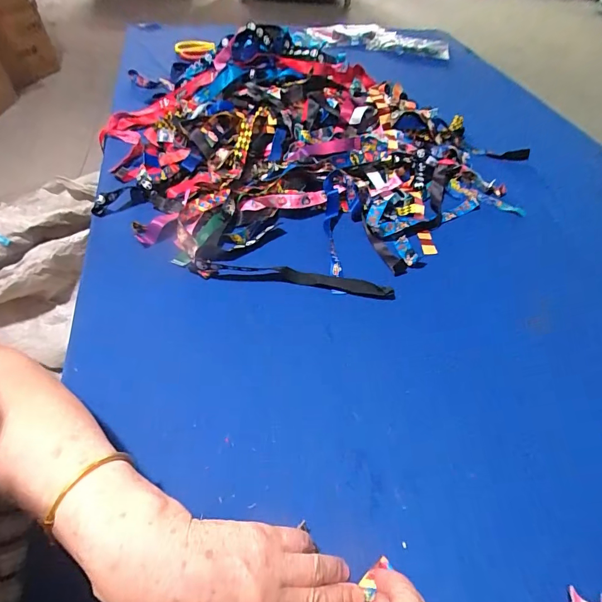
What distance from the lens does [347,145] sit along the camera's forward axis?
2.213 ft

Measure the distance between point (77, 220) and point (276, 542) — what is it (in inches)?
51.88

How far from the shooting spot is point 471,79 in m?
1.179

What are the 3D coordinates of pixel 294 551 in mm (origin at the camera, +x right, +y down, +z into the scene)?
(-5, 172, 264)

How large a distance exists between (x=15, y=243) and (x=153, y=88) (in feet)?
2.515

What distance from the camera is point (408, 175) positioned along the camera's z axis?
65.4 centimetres

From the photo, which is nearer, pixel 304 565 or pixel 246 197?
pixel 304 565

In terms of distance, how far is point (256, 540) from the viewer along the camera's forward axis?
0.823 feet

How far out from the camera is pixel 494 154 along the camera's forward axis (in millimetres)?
758

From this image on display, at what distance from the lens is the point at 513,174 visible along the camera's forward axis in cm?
73.1

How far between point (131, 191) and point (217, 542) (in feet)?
1.647

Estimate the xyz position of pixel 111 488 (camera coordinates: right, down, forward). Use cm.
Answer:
(-12.5, 12.3, 25.2)

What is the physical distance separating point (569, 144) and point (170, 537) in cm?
90.3

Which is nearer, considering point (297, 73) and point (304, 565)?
point (304, 565)

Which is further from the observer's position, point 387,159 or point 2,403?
point 387,159

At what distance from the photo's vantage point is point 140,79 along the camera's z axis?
83.1 centimetres

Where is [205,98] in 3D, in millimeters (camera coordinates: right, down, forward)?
(-169, -357, 679)

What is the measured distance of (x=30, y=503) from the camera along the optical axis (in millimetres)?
255

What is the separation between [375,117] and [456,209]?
8.65 inches

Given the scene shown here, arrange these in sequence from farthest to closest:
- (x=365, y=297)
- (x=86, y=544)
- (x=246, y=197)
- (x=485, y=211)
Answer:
(x=485, y=211) > (x=246, y=197) > (x=365, y=297) > (x=86, y=544)

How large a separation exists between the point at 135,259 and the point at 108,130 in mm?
332

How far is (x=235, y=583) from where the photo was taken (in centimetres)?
22.9

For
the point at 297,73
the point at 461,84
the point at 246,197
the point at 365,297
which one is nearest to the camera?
the point at 365,297
